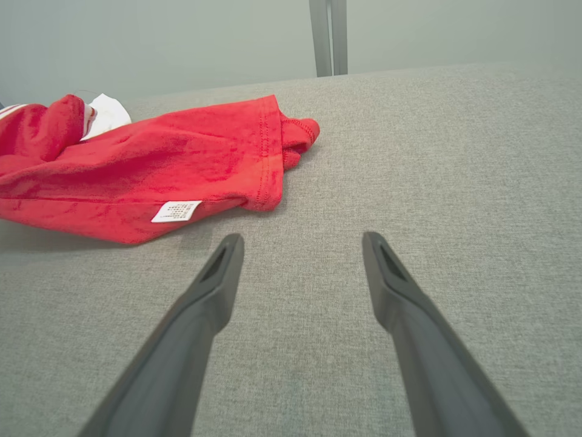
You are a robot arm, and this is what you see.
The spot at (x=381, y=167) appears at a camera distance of two hundred sixty-one millimetres.
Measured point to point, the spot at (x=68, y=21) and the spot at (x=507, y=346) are one thousand millimetres apart.
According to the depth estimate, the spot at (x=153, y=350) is sixty-three millimetres from the camera.
